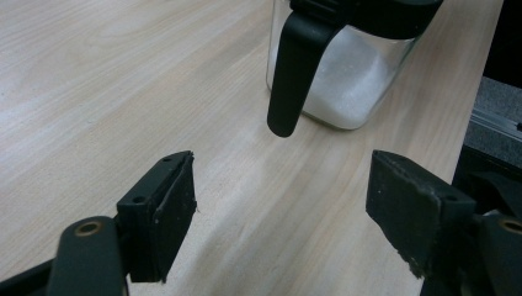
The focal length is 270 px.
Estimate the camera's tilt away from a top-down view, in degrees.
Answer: 34
